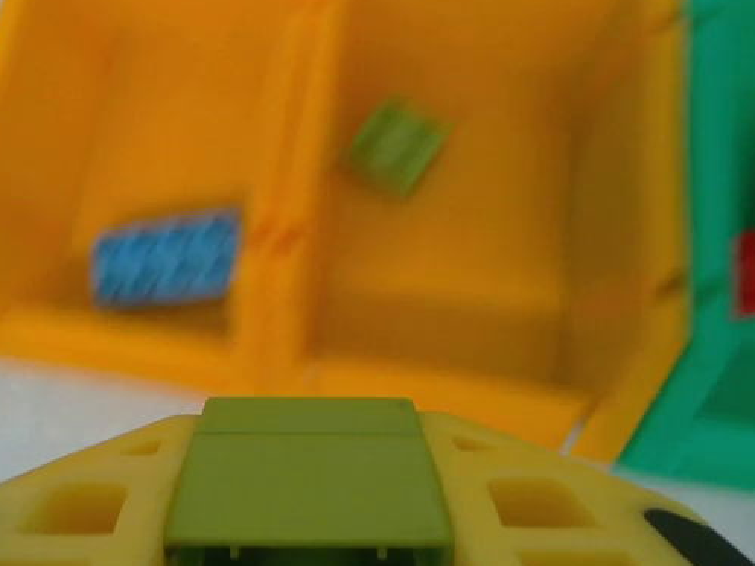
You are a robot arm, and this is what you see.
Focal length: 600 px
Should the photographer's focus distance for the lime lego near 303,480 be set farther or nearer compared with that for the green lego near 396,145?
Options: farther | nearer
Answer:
nearer
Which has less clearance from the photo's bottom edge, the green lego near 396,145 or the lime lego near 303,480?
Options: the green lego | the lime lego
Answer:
the lime lego
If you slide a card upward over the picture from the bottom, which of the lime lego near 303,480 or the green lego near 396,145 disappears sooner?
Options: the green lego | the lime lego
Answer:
the lime lego
